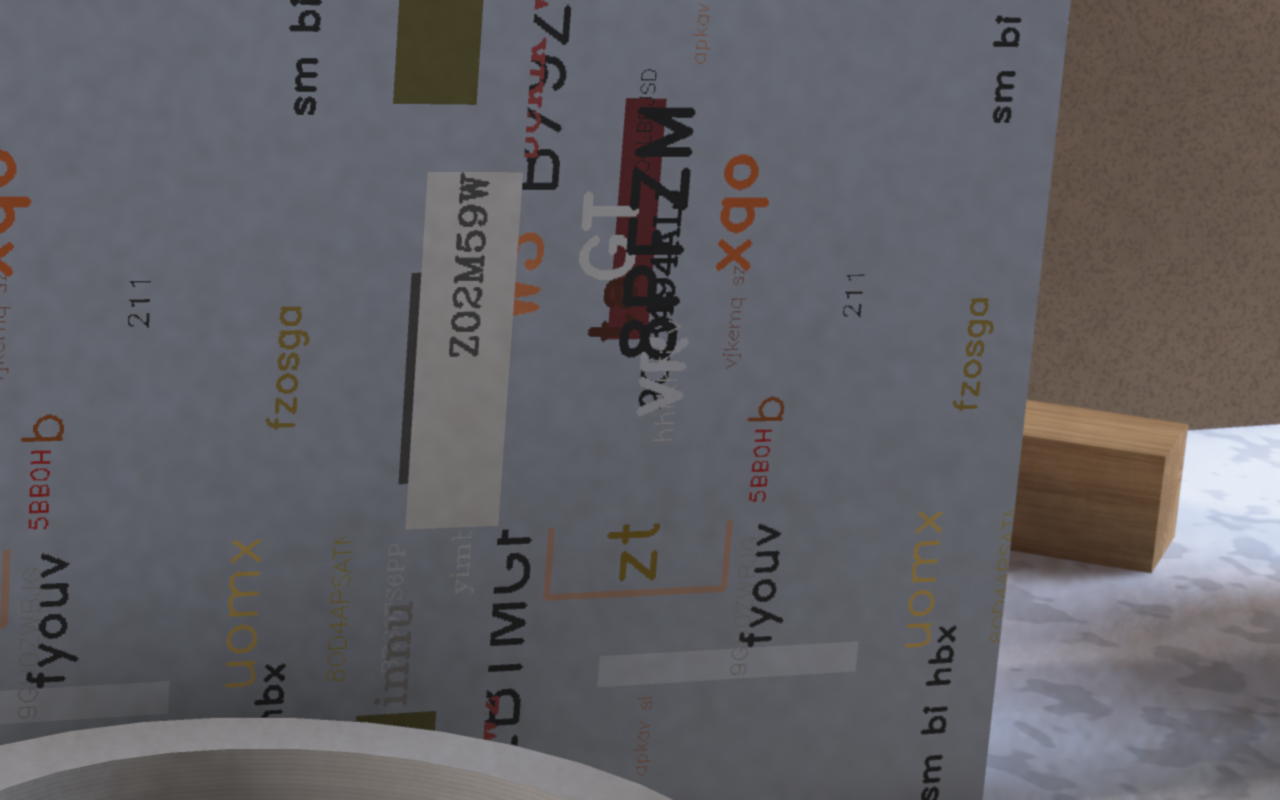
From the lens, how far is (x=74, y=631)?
14.13 inches

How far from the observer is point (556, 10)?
0.36 metres

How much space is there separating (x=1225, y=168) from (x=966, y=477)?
224 mm

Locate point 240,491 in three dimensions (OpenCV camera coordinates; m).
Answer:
(-0.045, 0.010, 0.362)

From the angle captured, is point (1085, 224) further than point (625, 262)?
Yes

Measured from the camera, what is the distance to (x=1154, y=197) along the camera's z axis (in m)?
0.60

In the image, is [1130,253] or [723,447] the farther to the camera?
[1130,253]

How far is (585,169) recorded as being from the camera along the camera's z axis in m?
0.37

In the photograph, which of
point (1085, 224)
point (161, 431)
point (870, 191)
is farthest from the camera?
point (1085, 224)

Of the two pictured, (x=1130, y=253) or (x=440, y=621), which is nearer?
(x=440, y=621)

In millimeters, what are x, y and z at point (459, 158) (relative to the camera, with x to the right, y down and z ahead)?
(-20, -27, 362)

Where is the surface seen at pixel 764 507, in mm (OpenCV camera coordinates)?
(15, 13, 388)

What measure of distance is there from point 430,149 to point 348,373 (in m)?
0.03

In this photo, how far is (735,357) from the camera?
0.38 m

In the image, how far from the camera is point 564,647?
0.38 metres

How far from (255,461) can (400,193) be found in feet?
0.11

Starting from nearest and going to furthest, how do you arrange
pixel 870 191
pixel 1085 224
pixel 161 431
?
1. pixel 161 431
2. pixel 870 191
3. pixel 1085 224

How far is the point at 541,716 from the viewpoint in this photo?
1.260 ft

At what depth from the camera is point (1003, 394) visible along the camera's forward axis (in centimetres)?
39.7

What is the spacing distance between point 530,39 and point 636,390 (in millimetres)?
44

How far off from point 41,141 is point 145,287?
20 millimetres

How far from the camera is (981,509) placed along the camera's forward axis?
40.0cm

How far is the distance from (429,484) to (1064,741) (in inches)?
4.44
